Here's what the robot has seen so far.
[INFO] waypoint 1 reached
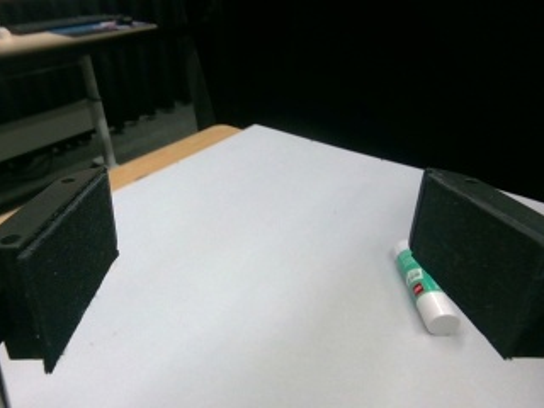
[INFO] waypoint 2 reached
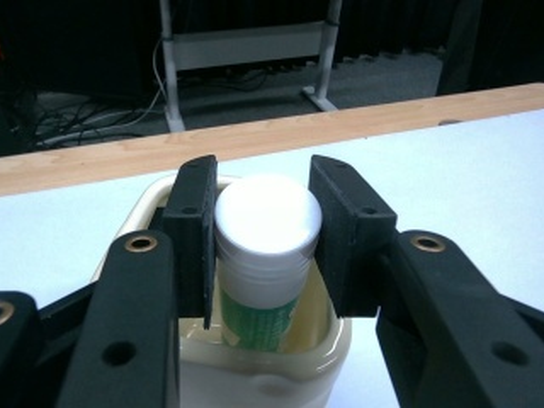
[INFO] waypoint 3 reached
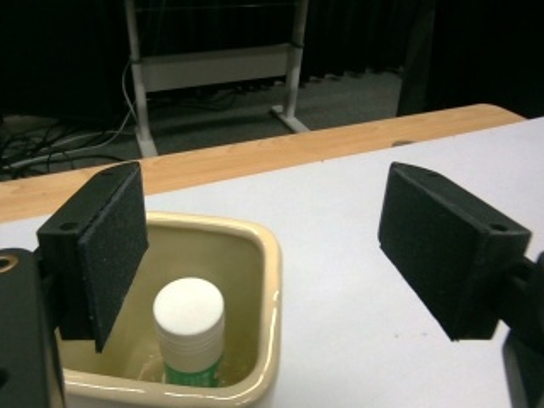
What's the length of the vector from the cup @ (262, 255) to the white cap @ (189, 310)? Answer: 1.5 inches
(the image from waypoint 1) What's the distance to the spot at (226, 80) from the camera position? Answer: 58.9 inches
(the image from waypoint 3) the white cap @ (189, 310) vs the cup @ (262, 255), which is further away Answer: the cup
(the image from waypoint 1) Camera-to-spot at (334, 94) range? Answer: 44.1 inches
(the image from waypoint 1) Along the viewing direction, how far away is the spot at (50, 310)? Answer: 2.6 inches
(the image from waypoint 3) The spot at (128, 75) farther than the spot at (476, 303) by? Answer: 61.0 inches
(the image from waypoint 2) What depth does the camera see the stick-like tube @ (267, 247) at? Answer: 3.5 inches
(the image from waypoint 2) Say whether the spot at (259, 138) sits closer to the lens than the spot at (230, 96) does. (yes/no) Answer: yes
